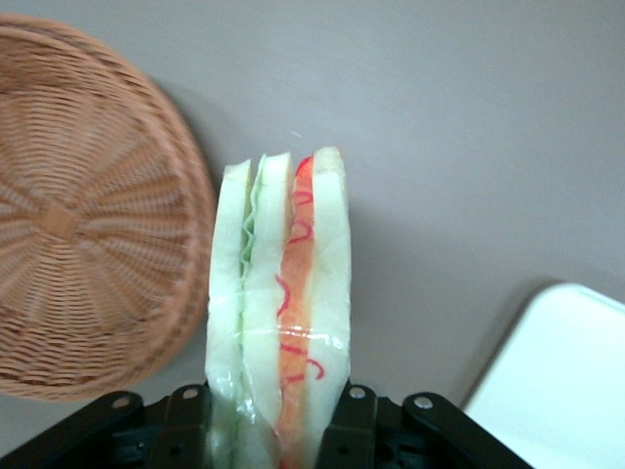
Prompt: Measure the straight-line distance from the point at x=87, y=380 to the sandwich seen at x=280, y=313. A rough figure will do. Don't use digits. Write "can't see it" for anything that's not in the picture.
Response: Two hundred eighty-six millimetres

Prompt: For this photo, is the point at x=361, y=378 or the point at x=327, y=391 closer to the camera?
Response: The point at x=327, y=391

